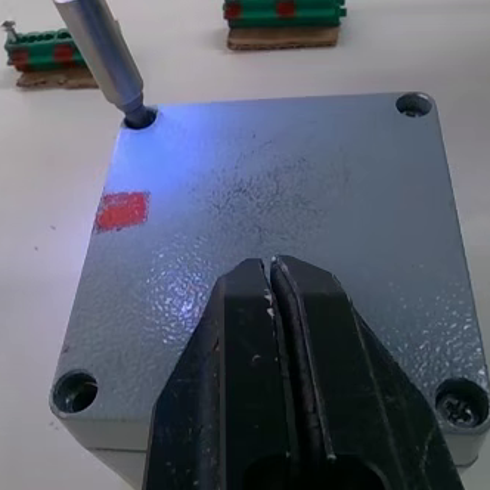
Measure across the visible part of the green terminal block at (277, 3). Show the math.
Physical size: about 4.4 cm
Endpoints: (224, 5), (344, 2)
Size in the image = sqrt((344 - 224)^2 + (5 - 2)^2) = 120 px
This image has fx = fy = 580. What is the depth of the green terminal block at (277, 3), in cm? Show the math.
Depth = focal length * physical size / size in the image = 580 * 4.4 / 120 = 21.3 cm
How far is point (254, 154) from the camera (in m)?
0.128
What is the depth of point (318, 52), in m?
0.216
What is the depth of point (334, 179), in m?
0.121
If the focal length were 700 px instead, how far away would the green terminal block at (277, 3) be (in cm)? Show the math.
Depth = focal length * physical size / size in the image = 700 * 4.4 / 120 = 25.7 cm
